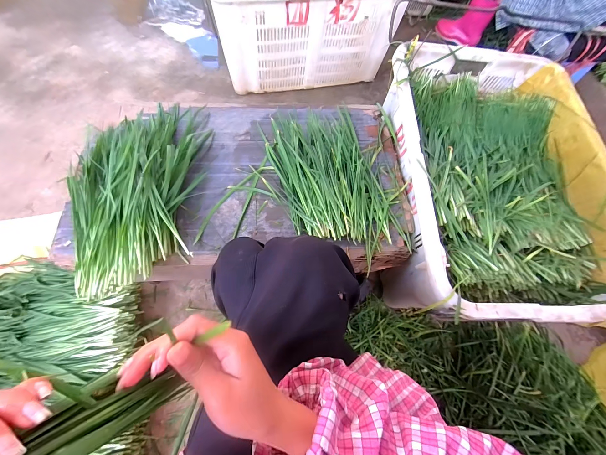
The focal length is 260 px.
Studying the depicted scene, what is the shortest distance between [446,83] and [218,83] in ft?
2.785

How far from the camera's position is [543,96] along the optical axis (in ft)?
2.335

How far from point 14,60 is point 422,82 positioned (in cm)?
153.9

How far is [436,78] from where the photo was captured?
0.752 m

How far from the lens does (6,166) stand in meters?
0.865

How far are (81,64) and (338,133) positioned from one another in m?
1.163

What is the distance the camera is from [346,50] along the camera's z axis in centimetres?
97.7

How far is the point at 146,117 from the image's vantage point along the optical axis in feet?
2.082

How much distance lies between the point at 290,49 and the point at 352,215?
724mm

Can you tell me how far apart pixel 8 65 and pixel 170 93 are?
2.108 feet

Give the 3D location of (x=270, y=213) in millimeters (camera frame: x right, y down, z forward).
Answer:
(-68, -29, 554)

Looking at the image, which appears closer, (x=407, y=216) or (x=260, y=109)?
(x=407, y=216)

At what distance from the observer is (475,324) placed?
742mm

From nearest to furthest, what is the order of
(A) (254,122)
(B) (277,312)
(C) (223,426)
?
1. (C) (223,426)
2. (B) (277,312)
3. (A) (254,122)

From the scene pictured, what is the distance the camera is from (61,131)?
934mm

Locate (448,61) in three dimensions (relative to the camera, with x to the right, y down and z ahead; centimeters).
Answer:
(39.5, -45.1, 71.3)

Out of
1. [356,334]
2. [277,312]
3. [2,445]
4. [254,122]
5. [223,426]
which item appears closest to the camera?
[2,445]

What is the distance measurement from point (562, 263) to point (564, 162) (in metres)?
0.292

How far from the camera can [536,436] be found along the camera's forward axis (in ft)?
1.908

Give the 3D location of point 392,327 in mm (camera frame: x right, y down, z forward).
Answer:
(259, 287, 756)

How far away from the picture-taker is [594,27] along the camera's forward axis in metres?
0.918

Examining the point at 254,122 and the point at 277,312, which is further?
the point at 254,122
